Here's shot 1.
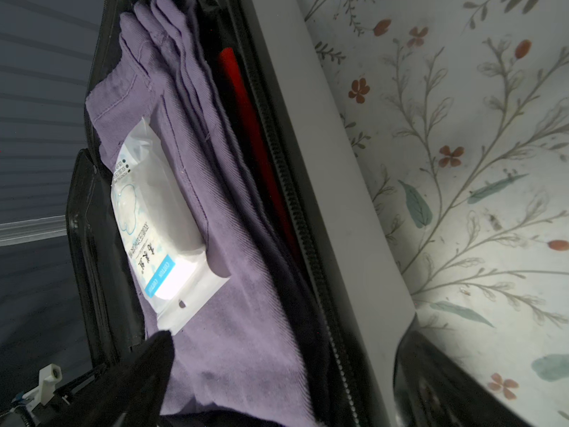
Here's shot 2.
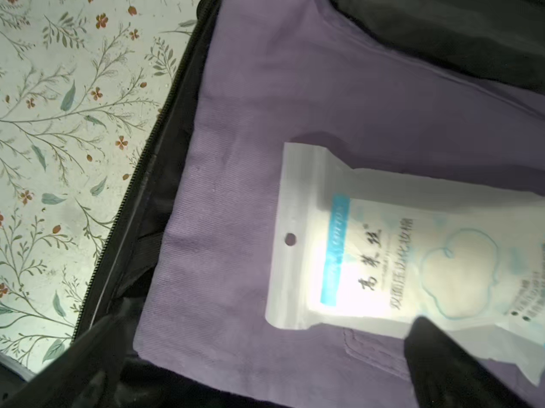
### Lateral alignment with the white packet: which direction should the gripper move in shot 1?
Left.

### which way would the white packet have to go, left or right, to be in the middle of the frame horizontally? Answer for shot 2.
Left.

